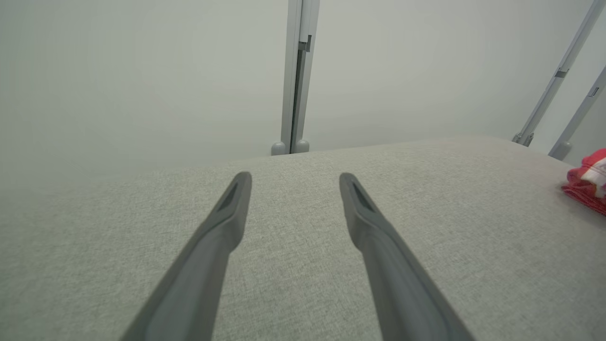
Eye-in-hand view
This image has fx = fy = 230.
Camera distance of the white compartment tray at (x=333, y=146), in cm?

Not in the image.

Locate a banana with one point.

Not in view.

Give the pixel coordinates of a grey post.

(x=297, y=76)

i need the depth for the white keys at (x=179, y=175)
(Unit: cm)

Can't see any white keys.

